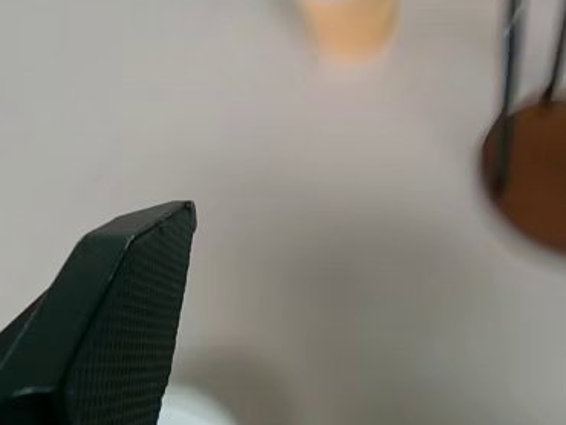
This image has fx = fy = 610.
Estimate the extra distance from the camera to pixel (372, 34) compared with pixel (118, 291). Answer in a sentence.
I'd say 28.9 cm.
Give the depth of pixel (118, 230) relative to the camera. Tell me briefly.
About 8.3 cm.
Where along the depth axis is pixel (51, 295), counting from the camera? Tell me briefly.
About 7.0 cm from the camera.
How far into the scene is pixel (464, 234), counting from the camera? Answer in a sentence.
Pixel (464, 234) sits about 30.3 cm away.
How far apart are pixel (95, 318) and pixel (118, 230) in real space, point to point? Answer in a sentence.
It's about 1.9 cm.
